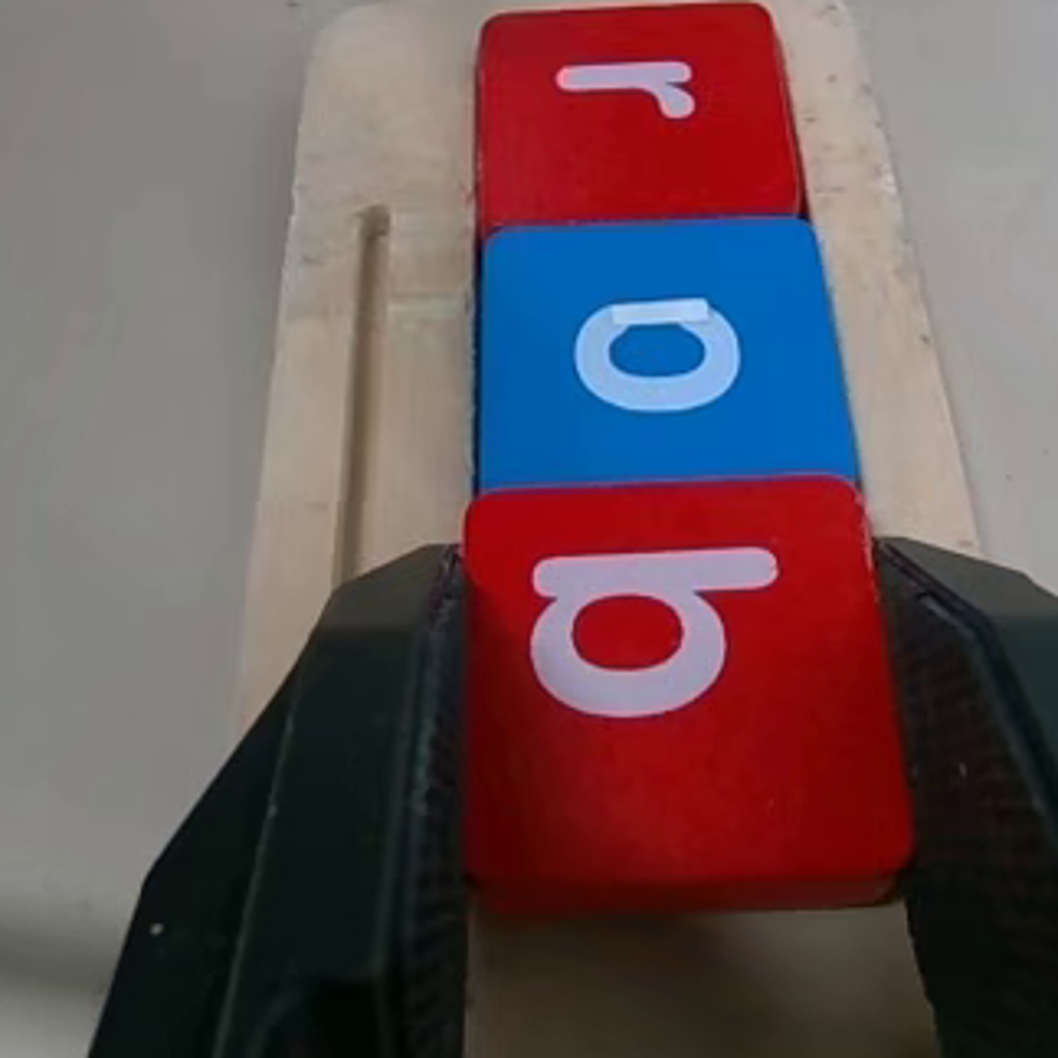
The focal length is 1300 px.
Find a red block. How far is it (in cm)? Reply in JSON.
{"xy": [686, 751], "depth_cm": 8.6}
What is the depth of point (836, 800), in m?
0.084
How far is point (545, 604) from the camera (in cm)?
9.3
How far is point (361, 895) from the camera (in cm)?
6.1
